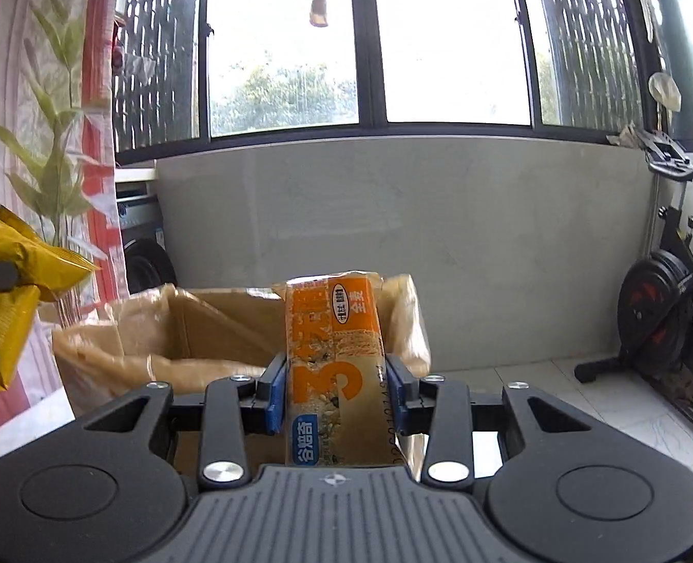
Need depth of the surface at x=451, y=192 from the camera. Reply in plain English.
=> From the look of it, the surface at x=451, y=192 is 4.6 ft from the camera.
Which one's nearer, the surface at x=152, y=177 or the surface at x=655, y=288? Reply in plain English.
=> Looking at the surface at x=152, y=177 and the surface at x=655, y=288, what sits nearer the lens is the surface at x=655, y=288.
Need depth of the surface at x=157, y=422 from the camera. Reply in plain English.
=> The surface at x=157, y=422 lies at roughly 0.2 ft from the camera.
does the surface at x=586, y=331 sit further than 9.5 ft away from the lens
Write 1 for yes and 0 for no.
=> 0
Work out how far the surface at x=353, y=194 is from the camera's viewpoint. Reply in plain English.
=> From the lens, the surface at x=353, y=194 is about 4.7 ft away.
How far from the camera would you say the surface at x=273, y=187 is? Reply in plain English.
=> From the viewpoint of this photo, the surface at x=273, y=187 is 4.7 ft away.
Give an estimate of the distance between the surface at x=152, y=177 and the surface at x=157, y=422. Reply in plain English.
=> The Euclidean distance from the surface at x=152, y=177 to the surface at x=157, y=422 measures 5.1 ft.
